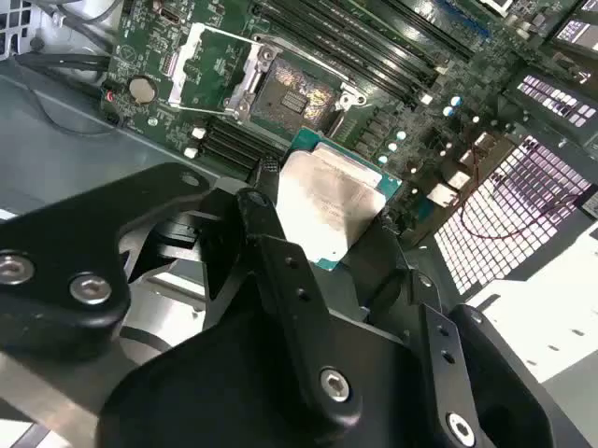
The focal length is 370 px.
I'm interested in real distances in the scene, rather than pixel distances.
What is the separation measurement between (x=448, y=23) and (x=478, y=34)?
2.5 centimetres

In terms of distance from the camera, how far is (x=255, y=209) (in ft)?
0.35

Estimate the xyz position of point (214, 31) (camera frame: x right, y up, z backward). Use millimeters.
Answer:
(-62, 143, -275)

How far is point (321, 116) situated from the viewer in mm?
308

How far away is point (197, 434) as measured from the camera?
2.07 inches

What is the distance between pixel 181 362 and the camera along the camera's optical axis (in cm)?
6.1

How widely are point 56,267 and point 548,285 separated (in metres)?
0.26

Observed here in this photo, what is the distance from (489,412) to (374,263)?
0.06 m

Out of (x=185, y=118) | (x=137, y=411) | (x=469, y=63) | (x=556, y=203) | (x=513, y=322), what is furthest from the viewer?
(x=185, y=118)

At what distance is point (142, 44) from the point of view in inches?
11.17

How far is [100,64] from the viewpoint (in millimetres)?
302

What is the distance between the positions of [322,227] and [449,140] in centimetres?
22.0

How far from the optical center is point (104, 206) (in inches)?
3.06

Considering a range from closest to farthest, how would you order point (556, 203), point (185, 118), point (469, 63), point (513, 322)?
point (556, 203) → point (513, 322) → point (469, 63) → point (185, 118)

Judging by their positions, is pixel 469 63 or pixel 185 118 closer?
pixel 469 63

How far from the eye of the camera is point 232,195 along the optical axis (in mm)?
117

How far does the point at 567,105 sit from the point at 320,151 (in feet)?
0.65

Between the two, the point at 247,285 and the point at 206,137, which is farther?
the point at 206,137

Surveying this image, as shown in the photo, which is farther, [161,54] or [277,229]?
[161,54]

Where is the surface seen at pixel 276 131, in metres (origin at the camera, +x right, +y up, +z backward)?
(-0.018, 0.078, -0.319)

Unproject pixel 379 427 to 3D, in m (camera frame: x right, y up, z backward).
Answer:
(0.015, -0.037, -0.066)

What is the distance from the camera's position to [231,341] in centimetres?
6.9
